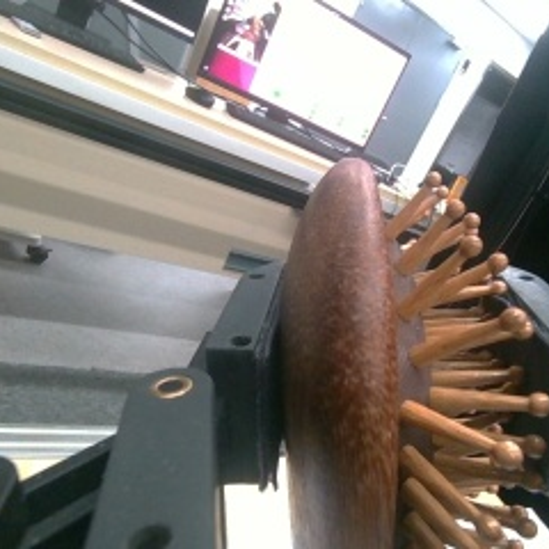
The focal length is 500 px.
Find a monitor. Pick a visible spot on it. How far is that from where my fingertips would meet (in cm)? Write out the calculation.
Where the fingertips would meet: at (379, 307), depth ~ 11.4 cm
Monitor: at (293, 60), depth ~ 155.9 cm
Ahead = object depth - fingertip depth = 155.9 - 11.4 = 144.5 cm
Right of the fingertips ~ -14.6 cm
Down from the fingertips ~ -68.2 cm
Distance = sqrt(ahead**2 + right**2 + down**2) = sqrt(144.5**2 + (-14.6)**2 + (-68.2)**2) = 160.5 cm
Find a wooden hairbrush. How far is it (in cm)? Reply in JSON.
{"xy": [385, 323], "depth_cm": 7.7}
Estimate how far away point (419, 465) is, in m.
0.083
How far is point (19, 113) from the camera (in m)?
0.772
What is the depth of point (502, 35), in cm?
469.1
